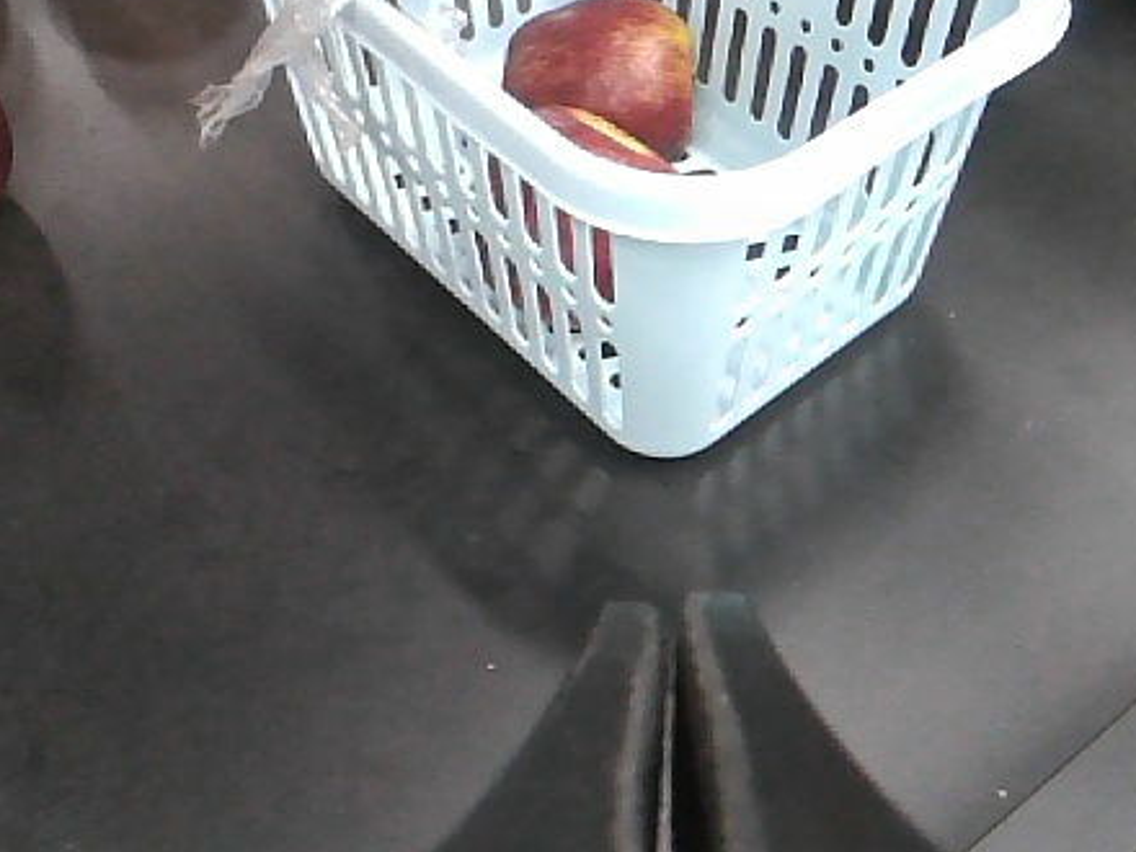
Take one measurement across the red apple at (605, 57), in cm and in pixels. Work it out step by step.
Real span ≈ 7.4 cm
Endpoints: (521, 26), (692, 91)
Span in pixels = sqrt((692 - 521)^2 + (91 - 26)^2) = 183 px
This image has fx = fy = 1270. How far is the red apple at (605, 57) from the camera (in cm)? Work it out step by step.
Distance from the camera = focal length * real span / span in pixels = 1270 * 7.4 / 183 = 51.4 cm
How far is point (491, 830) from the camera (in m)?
0.08
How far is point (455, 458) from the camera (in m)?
0.45
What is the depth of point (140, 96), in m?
0.57
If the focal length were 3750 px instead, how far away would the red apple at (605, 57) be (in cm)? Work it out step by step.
Distance from the camera = focal length * real span / span in pixels = 3750 * 7.4 / 183 = 151.6 cm
